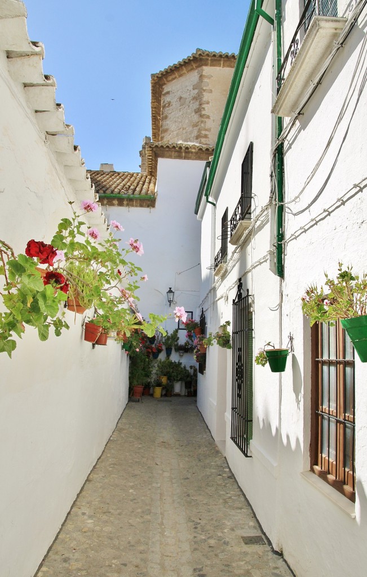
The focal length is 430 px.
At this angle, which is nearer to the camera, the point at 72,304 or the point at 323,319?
the point at 323,319

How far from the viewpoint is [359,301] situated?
2127 mm

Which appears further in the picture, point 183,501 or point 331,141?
point 183,501

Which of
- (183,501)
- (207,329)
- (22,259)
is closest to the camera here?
(22,259)

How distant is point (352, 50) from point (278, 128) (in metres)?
1.55

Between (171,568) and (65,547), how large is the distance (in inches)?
34.7

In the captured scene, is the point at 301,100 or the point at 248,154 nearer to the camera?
the point at 301,100

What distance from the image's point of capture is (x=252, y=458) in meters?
4.71

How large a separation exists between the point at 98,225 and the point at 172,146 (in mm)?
10832

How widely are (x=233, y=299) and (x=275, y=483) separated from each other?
10.1 feet

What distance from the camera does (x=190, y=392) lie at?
1399cm

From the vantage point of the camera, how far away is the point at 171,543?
387cm

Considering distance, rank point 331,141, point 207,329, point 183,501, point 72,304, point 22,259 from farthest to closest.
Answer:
1. point 207,329
2. point 183,501
3. point 72,304
4. point 331,141
5. point 22,259

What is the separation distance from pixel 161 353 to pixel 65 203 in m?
10.6

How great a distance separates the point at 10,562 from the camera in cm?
249

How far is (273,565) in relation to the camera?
134 inches

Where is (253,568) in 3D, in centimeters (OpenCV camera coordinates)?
(55, 220, 337)

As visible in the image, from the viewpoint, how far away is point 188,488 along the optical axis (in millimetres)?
5355

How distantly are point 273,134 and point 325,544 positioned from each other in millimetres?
3534

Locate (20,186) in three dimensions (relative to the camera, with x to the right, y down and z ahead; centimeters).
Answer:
(-101, -63, 267)

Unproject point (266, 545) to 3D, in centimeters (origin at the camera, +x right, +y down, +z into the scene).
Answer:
(73, 225, 377)

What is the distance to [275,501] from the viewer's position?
373 centimetres

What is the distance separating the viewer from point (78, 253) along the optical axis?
11.4 feet
